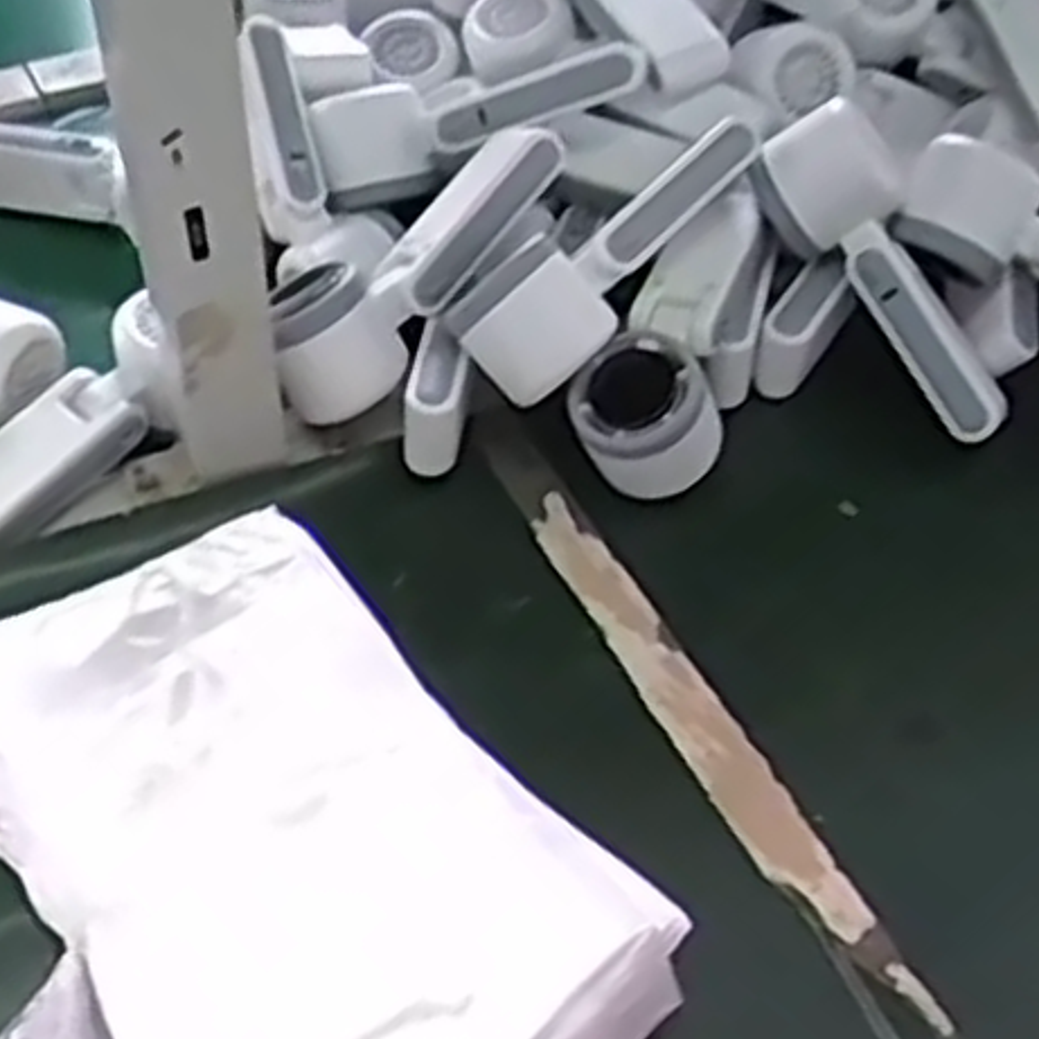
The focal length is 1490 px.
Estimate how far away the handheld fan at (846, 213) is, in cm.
68.5
